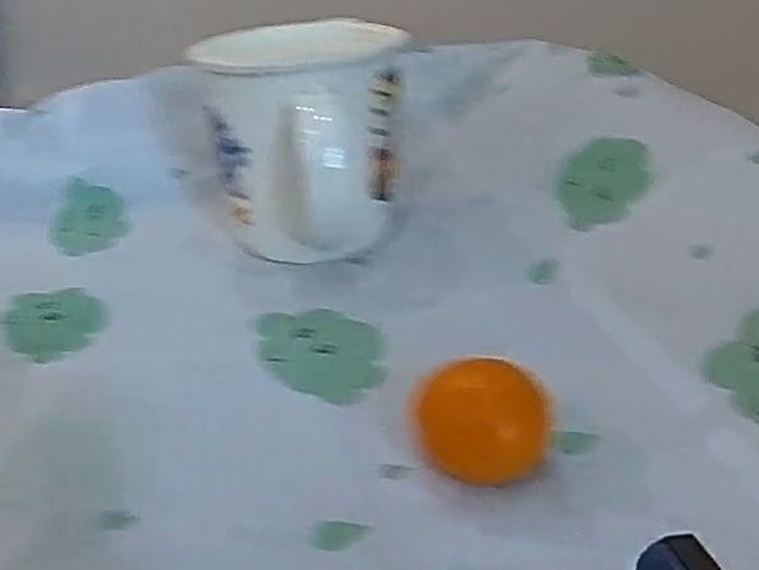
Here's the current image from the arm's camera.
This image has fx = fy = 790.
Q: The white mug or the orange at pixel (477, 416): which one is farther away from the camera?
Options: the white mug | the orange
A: the white mug
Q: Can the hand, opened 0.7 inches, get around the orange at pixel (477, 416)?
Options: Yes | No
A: No
